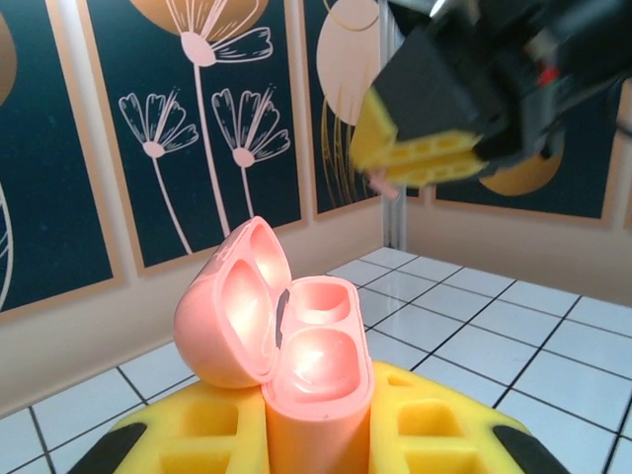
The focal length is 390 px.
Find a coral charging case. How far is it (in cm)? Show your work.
Position in the image: (314, 374)
Opposite edges: (198, 275), (369, 399)
Apparent size = sqrt((369 - 198)^2 + (399 - 275)^2) = 211 px
True size ≈ 3.9 cm
Depth = focal length * true size / apparent size = 390 * 3.9 / 211 = 7.2 cm
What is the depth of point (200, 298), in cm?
6.8
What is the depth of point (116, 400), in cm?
46.3
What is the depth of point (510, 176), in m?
0.737
